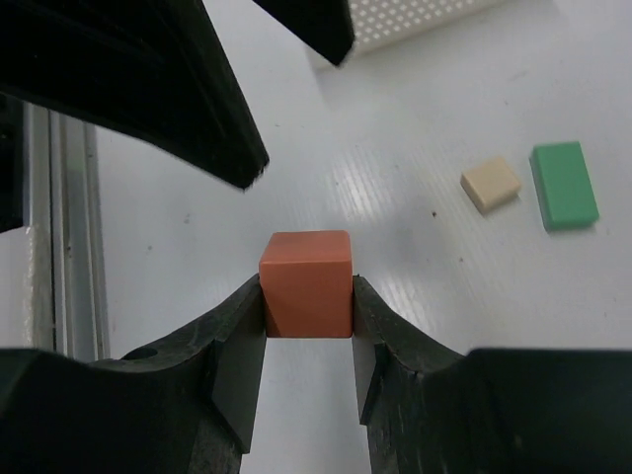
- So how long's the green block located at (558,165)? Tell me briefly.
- I'd put the green block located at (558,165) at 6 cm.
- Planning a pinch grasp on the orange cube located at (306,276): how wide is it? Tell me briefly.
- Looks like 3 cm.
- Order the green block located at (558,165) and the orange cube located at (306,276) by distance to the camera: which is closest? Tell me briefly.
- The nearer one is the orange cube.
